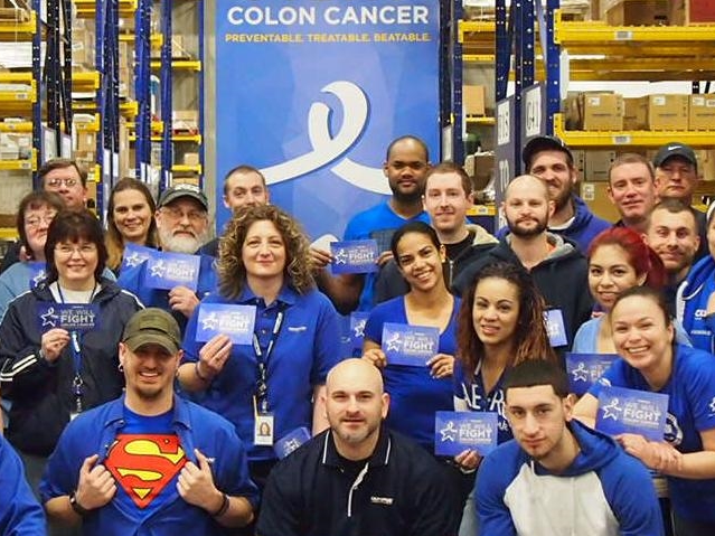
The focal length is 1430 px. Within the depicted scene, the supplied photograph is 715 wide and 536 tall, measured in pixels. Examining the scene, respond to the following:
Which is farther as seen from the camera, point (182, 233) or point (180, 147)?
point (180, 147)

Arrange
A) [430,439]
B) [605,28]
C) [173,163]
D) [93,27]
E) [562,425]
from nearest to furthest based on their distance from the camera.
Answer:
[562,425] < [430,439] < [605,28] < [93,27] < [173,163]

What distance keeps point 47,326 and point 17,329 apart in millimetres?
118

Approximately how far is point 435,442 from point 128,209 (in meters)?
1.99

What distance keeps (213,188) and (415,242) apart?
13.0m

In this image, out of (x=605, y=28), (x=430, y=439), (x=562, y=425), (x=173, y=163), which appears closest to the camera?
(x=562, y=425)

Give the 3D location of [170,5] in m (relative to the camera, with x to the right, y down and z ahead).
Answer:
(-2.28, -3.21, 17.33)

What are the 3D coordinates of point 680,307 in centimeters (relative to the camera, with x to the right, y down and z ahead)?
(112, 13, 495)

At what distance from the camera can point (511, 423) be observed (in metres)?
4.17

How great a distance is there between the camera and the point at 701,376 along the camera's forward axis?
4399 millimetres

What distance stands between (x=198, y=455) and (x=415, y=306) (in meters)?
0.99

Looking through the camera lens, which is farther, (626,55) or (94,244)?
(626,55)

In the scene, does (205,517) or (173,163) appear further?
(173,163)

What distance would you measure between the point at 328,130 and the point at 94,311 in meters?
2.25

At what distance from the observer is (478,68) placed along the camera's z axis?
14149 millimetres

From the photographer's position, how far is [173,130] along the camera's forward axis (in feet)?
58.7

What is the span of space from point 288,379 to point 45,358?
879 millimetres

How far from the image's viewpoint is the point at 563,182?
6.01 metres

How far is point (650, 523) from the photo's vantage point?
422 centimetres

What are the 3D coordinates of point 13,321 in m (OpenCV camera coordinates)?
(-1.26, 0.20, 5.20)

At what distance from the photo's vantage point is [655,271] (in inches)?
190

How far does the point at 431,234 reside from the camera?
505cm

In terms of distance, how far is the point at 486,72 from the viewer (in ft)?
46.6
